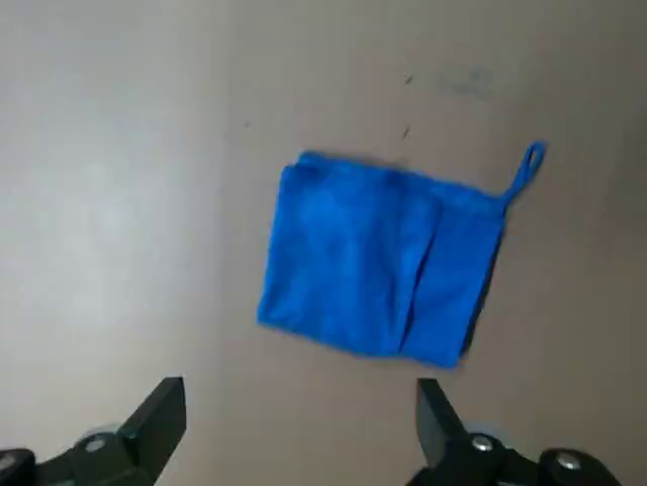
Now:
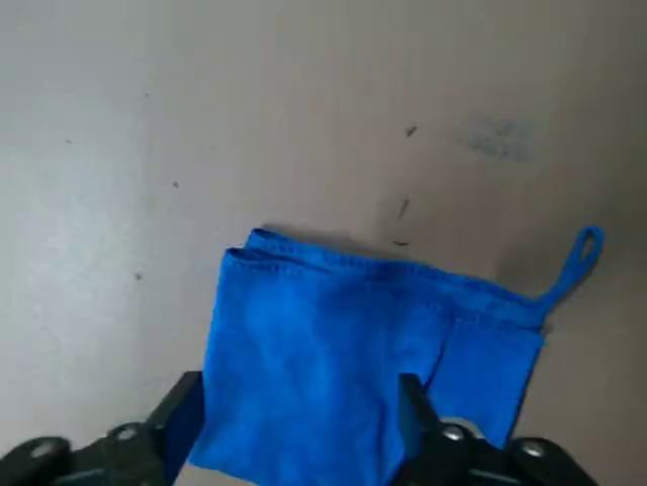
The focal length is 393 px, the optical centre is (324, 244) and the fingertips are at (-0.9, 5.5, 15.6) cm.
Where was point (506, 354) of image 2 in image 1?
[479, 235]
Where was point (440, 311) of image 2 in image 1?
[432, 205]
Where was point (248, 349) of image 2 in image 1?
[299, 237]
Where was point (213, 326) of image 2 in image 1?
[276, 221]
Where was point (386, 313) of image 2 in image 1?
[395, 207]
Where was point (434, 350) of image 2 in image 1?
[428, 234]
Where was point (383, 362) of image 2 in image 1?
[393, 244]
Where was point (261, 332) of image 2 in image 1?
[308, 224]
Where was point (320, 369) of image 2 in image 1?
[349, 248]
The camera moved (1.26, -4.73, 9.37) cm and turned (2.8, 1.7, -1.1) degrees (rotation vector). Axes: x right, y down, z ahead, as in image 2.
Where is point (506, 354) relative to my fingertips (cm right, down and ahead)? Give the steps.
Same point in image 1: (479, 235)
Lens distortion: small
With the camera's turn undone = (479, 235) rotated by (-2.8, -1.7, 1.1) degrees = (466, 257)
Parallax in y = 257 - 354 = -97 px
Pixels from centre = 257 - 244 = 13 px
Depth = (focal length * move down - pixels from centre * move ahead) / parallax = (393 * (-4.73) - 13 * 9.37) / (-97) = (-1858.89 - 121.81) / (-97) = -1980.7 / (-97) = 20.4 cm
Right of the camera = (x - centre x) * depth / focal length = (506 - 324) * 20.4 / 393 = 9.4 cm
Down from the camera = (y - centre y) * depth / focal length = (354 - 244) * 20.4 / 393 = 5.7 cm
From the fingertips = (right, down, depth) - fingertips = (9.4, 5.7, 20.4) - (-0.9, 5.5, 15.6) = (10.3, 0.2, 4.8) cm
Is that point where the fingertips would close? no
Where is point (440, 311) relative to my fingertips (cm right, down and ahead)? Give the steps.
Same point in image 1: (432, 205)
Lens distortion: small
With the camera's turn undone = (432, 205) rotated by (-2.8, -1.7, 1.1) degrees = (420, 226)
Parallax in y = 226 - 311 = -85 px
Pixels from centre = 226 - 244 = -18 px
Depth = (focal length * move down - pixels from centre * move ahead) / parallax = (393 * (-4.73) - (-18) * 9.37) / (-85) = (-1858.89 - (-168.66)) / (-85) = -1690.23 / (-85) = 19.9 cm
Right of the camera = (x - centre x) * depth / focal length = (440 - 324) * 19.9 / 393 = 5.9 cm
Down from the camera = (y - centre y) * depth / focal length = (311 - 244) * 19.9 / 393 = 3.4 cm
From the fingertips = (right, down, depth) - fingertips = (5.9, 3.4, 19.9) - (-0.9, 5.5, 15.6) = (6.8, -2.1, 4.3) cm
Is that point where the fingertips would close? no
